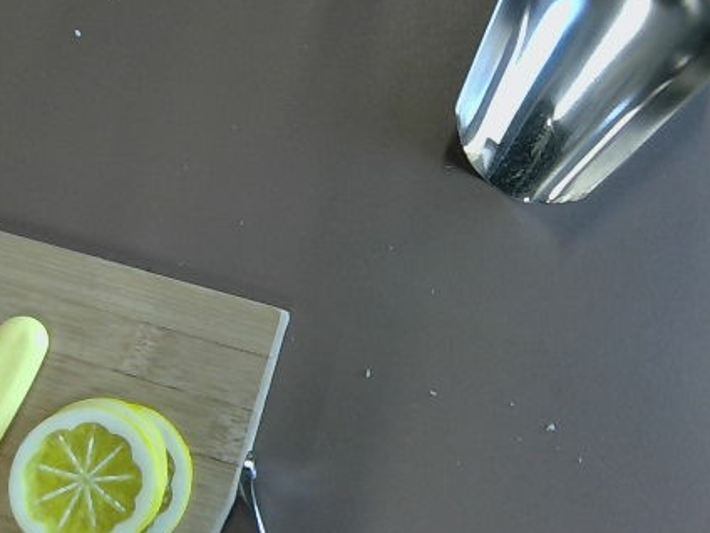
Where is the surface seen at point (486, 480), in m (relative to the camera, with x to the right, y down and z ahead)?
(0.056, 0.090, 0.332)

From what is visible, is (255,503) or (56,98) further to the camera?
(56,98)

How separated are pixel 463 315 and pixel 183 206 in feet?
0.44

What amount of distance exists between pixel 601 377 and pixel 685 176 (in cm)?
9.7

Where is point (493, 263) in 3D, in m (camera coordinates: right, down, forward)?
(0.061, -0.001, 0.340)

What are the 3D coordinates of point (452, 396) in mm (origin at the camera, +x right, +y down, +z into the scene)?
(42, 56, 336)

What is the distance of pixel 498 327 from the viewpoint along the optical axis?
1.107ft

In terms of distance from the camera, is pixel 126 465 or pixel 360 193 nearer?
pixel 126 465

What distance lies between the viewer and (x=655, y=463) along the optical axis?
0.33 metres

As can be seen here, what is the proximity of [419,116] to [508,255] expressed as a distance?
0.07 metres

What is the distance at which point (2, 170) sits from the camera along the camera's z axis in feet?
1.17

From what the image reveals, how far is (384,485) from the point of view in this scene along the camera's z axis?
33.5cm

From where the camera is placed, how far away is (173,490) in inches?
12.52

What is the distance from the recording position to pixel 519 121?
327 millimetres

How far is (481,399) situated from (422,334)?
1.47 inches

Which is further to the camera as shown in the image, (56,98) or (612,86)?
(56,98)

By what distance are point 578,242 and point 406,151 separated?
8.7 cm

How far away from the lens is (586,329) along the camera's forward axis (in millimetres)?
335

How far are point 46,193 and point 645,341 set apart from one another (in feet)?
0.90

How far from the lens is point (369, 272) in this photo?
343mm

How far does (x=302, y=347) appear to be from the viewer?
1.122ft

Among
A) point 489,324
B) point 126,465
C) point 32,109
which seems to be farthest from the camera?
point 32,109

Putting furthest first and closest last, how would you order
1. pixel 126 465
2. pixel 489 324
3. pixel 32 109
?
pixel 32 109 > pixel 489 324 > pixel 126 465
